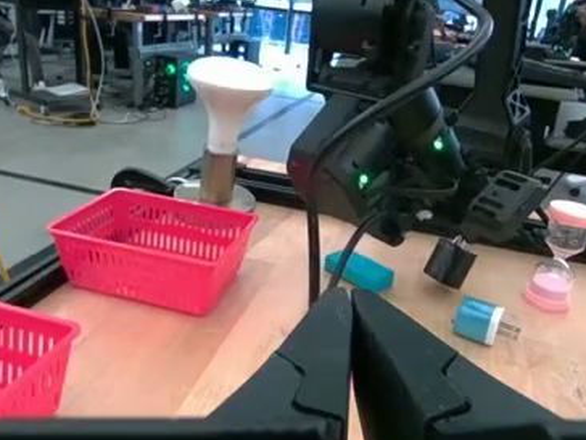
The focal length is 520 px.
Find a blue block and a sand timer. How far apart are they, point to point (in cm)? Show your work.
Blue block: pixel (367, 274), depth ≈ 49.2 cm
Sand timer: pixel (575, 218), depth ≈ 46.3 cm
Gap across the image ≈ 18.9 cm
Depth gap = 49.2 − 46.3 = 2.9 cm
Straight-line distance = √(gap across the image² + depth gap²) = √(18.9² + 2.9²) = 19.1 cm
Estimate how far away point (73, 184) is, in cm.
283.6
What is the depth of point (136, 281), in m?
0.418
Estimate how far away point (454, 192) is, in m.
0.420
